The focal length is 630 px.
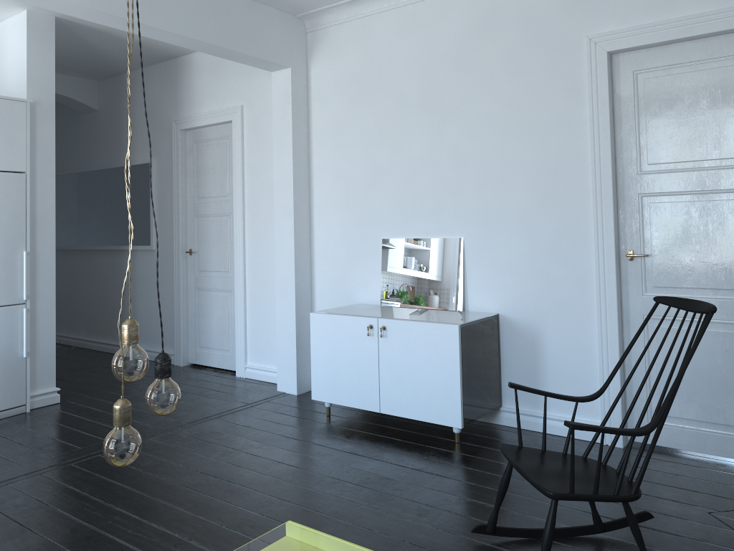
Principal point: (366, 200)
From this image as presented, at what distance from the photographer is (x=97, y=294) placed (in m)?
7.24

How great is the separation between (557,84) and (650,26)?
2.04 feet

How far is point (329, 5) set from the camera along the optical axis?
5.02 meters

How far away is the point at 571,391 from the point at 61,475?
301 centimetres

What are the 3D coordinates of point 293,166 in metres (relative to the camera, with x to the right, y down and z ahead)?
(-0.60, -0.27, 5.14)

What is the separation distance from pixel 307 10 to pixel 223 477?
3503mm

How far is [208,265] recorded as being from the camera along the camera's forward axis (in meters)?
6.14

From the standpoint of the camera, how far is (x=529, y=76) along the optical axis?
4.13m

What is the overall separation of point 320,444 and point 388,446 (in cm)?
43

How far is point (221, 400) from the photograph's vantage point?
4946mm

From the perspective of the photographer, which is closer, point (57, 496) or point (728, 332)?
point (57, 496)

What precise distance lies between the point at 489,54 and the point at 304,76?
5.53 feet

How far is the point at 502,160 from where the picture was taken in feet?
13.9

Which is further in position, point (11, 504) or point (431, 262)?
point (431, 262)

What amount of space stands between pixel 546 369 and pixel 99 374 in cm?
421

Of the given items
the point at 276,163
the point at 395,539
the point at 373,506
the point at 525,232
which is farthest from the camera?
the point at 276,163

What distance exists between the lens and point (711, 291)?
11.6 feet

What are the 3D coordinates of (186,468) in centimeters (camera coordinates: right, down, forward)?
(-102, 151, 355)

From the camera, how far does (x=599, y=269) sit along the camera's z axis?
12.5ft

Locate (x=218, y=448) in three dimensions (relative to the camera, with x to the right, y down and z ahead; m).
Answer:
(-0.90, 1.52, 3.86)

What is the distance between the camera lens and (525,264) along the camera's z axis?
4.12m

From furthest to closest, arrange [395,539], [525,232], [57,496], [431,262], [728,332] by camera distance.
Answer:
[431,262], [525,232], [728,332], [57,496], [395,539]

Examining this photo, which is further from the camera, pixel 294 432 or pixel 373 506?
pixel 294 432
